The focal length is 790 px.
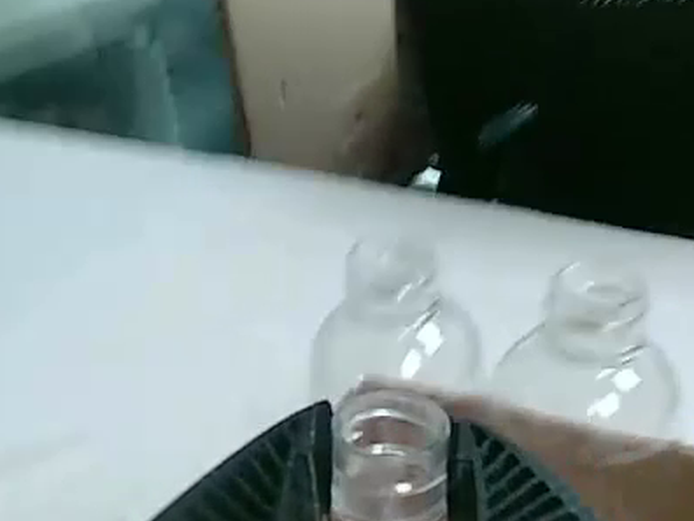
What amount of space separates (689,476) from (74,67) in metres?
0.938

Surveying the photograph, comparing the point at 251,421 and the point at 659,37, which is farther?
the point at 659,37

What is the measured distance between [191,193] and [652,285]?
0.923 feet

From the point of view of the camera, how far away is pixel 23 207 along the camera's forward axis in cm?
49.8

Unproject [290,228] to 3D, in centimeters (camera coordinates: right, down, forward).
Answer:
(-3.2, -1.8, 45.4)

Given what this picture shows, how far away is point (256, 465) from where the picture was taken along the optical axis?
119 millimetres

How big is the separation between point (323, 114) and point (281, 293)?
899mm

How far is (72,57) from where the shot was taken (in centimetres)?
98.6

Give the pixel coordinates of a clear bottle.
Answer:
(393, 425)

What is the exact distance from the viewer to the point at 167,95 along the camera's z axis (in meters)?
1.134

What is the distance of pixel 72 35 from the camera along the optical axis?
3.226 ft

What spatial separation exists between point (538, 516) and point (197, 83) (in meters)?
1.069

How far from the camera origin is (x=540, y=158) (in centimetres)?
58.3

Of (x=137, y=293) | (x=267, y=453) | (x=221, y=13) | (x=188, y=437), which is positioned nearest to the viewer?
(x=267, y=453)

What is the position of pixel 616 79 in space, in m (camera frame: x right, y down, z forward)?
(0.178, -0.120, 0.519)

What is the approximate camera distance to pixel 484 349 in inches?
13.43

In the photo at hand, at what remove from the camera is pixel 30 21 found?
937 mm

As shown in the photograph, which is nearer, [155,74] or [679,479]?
[679,479]
